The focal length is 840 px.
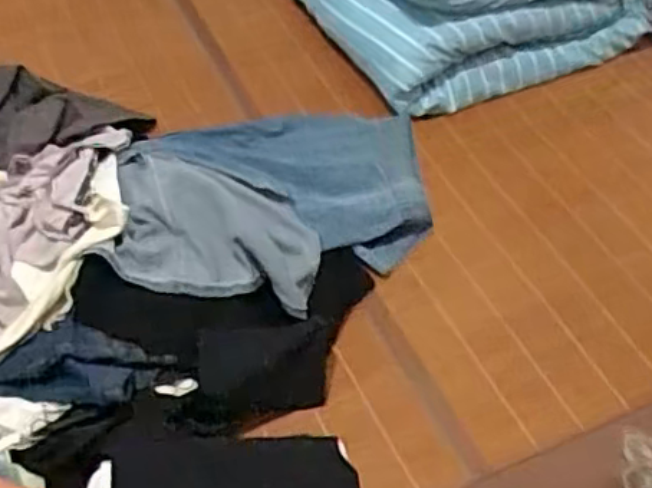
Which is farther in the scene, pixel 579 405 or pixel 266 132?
pixel 266 132

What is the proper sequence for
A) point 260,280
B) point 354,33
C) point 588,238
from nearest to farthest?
point 260,280, point 588,238, point 354,33

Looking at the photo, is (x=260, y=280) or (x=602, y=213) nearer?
(x=260, y=280)

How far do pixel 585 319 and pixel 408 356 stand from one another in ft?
0.810

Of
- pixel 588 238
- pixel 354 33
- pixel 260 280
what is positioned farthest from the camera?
pixel 354 33

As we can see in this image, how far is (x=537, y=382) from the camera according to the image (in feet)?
3.541

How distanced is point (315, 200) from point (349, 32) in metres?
0.364

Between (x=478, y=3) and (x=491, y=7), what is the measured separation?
0.029m

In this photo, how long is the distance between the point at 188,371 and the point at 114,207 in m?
0.227

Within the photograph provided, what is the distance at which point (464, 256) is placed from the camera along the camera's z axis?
1207 millimetres

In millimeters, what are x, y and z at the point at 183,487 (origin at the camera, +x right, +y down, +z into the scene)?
(-152, 256, 887)

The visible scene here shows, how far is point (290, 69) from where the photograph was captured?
152.8 cm

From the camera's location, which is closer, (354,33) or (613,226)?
(613,226)

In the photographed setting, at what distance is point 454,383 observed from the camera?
107.1 centimetres

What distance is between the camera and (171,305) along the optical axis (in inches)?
40.41

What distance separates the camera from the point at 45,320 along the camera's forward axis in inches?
40.57

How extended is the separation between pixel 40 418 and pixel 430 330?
501mm

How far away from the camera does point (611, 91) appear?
1.440 m

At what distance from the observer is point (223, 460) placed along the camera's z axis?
2.952 ft

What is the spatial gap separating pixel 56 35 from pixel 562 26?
0.921 meters

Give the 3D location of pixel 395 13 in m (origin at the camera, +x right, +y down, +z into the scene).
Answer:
(0.111, -0.374, 1.351)

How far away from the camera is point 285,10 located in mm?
1559

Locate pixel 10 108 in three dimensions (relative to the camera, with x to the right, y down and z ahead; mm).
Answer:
(-493, -213, 1271)
